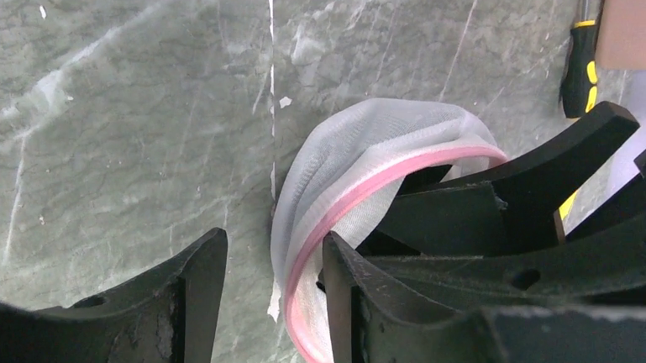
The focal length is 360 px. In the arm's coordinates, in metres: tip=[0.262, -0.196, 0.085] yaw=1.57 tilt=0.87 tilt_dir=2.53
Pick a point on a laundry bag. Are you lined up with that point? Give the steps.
Laundry bag: pixel (382, 127)
Spot straight below the gripper: (207, 200)
Gap right in the picture: about 0.081 m
Gap up in the picture: about 0.043 m
Picture right, in the arm's axes = (cos(yaw), sin(yaw)) = (cos(1.57), sin(1.57)) = (0.001, 1.000)
Picture up, in the arm's axes = (-sin(yaw), cos(yaw)) = (-1.000, 0.001)
Move = gap right * picture right + gap up * picture up = 0.081 * (0.001, 1.000) + 0.043 * (-1.000, 0.001) = (-0.043, 0.081) m
Target = tip + move = (0.262, -0.196) + (-0.043, 0.081) = (0.219, -0.115) m
Length of the move = sqrt((-0.043)^2 + 0.081^2) = 0.092 m
Lined up (within 0.02 m)? 0.092 >= 0.02, so no
